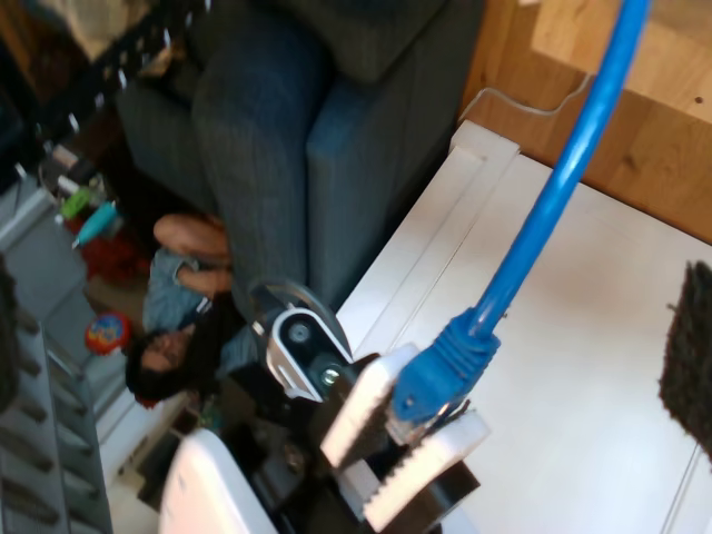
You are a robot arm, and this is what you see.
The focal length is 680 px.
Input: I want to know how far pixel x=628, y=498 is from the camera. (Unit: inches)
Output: 59.0 in
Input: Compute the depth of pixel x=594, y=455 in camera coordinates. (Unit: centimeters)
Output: 154.8 cm
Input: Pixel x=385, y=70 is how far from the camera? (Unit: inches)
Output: 48.0 in
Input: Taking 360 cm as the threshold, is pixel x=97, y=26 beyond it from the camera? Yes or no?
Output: no
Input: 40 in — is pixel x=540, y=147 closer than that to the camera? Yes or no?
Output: no
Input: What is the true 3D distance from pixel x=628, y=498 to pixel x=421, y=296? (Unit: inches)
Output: 26.0 in
